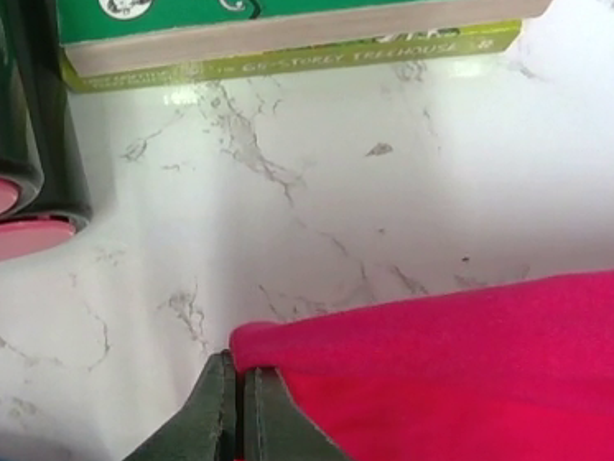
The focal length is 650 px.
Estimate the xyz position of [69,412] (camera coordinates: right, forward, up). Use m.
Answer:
(-0.105, 0.272, -0.080)

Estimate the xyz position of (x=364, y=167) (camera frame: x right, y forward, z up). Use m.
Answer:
(0.025, 0.298, 0.028)

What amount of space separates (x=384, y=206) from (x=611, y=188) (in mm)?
102

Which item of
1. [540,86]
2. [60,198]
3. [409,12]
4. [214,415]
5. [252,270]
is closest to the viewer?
[214,415]

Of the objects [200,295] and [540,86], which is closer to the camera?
[200,295]

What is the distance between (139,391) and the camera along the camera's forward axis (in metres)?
0.28

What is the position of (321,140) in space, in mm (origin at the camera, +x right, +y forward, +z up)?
(6, 299, 40)

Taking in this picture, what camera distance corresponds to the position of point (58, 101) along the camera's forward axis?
10.22 inches

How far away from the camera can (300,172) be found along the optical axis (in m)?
0.30

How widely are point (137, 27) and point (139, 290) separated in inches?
4.34

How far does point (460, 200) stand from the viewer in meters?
0.30

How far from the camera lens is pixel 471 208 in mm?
297

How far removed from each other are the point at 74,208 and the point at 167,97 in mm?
78

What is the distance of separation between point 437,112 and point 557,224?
73 millimetres

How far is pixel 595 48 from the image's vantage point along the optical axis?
12.31 inches

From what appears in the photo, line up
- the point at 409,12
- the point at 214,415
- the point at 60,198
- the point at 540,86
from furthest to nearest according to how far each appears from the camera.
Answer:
the point at 540,86 → the point at 409,12 → the point at 60,198 → the point at 214,415

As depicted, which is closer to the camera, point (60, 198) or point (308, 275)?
point (60, 198)

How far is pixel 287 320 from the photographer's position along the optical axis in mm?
284

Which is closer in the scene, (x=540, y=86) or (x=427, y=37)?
(x=427, y=37)

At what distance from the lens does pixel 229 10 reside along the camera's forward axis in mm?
254

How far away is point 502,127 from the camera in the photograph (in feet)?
1.00

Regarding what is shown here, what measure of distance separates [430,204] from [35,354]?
189 mm

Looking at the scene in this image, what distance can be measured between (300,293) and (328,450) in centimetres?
19.9
